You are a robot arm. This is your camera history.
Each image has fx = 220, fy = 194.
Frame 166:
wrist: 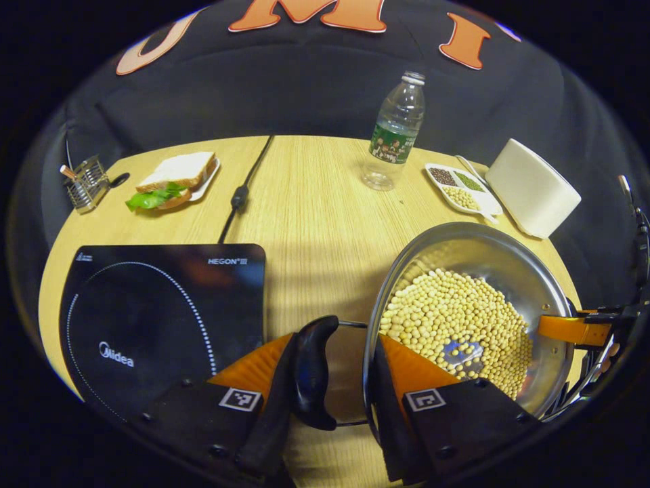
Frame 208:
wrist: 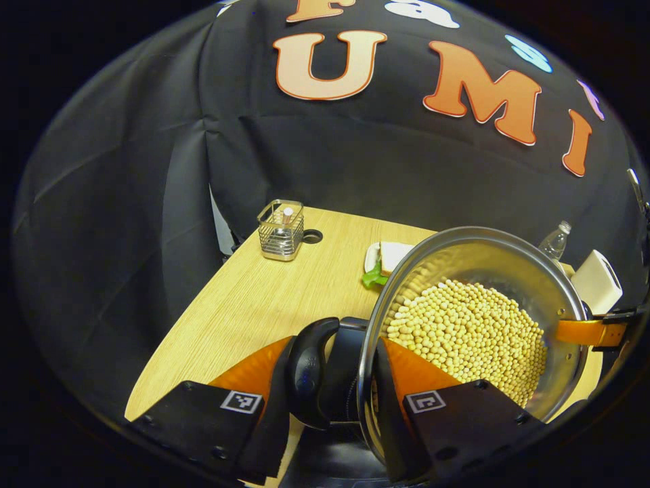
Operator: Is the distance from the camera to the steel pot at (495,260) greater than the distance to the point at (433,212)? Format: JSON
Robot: {"result": false}
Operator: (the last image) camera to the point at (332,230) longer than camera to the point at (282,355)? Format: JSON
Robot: {"result": true}
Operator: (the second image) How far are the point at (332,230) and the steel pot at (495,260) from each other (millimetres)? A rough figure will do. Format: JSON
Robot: {"result_mm": 396}
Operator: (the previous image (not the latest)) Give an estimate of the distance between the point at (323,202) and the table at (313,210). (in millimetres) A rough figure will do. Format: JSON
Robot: {"result_mm": 23}
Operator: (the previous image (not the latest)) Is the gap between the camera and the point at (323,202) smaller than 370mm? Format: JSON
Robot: {"result": true}
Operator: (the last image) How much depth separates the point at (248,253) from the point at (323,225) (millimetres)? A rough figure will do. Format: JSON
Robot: {"result_mm": 107}
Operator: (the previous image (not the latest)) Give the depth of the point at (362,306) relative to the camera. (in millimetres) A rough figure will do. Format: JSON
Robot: {"result_mm": 198}
